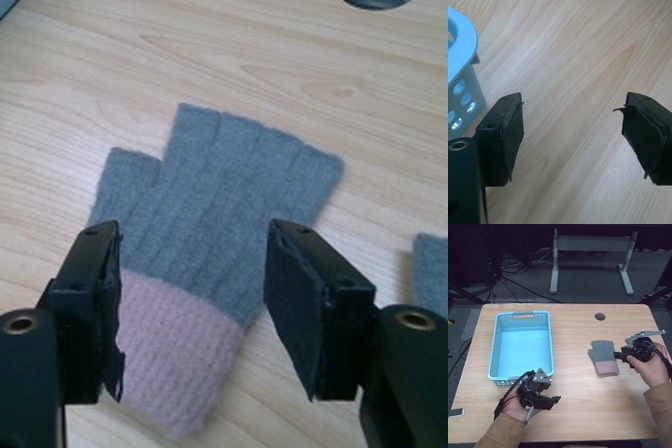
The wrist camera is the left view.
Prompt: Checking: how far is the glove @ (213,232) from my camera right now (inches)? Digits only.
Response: 7.9

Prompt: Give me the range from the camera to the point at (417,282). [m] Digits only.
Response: 0.183

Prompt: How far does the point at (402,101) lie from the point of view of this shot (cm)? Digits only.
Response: 24.0

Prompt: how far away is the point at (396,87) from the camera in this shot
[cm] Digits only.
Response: 24.4

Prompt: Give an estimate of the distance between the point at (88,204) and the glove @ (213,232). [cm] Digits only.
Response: 6.9

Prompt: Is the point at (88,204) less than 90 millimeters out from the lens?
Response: nope

